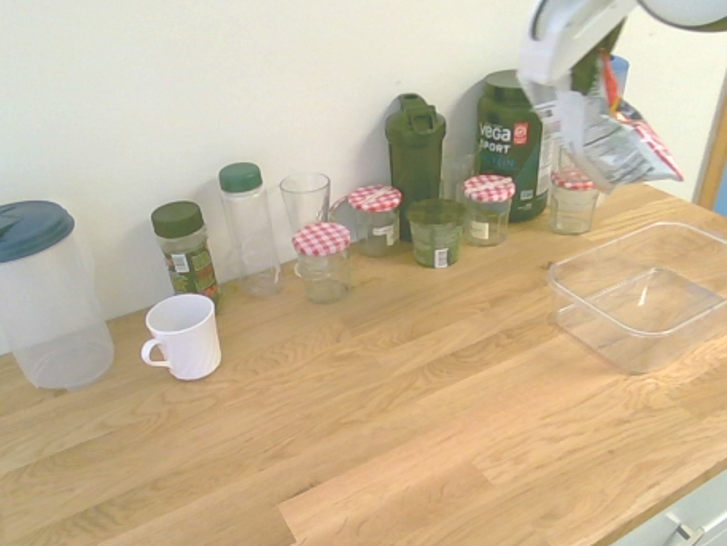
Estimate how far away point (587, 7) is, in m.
0.48
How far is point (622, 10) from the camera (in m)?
0.53
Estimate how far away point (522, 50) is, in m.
0.52
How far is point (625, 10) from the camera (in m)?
0.54
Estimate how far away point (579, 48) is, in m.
0.52
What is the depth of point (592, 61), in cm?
58.5
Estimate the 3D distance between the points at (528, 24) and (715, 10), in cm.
17.4
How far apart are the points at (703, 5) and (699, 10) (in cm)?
0.4
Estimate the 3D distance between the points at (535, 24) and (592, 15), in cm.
6.1
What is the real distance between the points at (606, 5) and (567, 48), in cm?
5.0
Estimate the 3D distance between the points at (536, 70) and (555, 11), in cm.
5.2
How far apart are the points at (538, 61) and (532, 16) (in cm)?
3.6
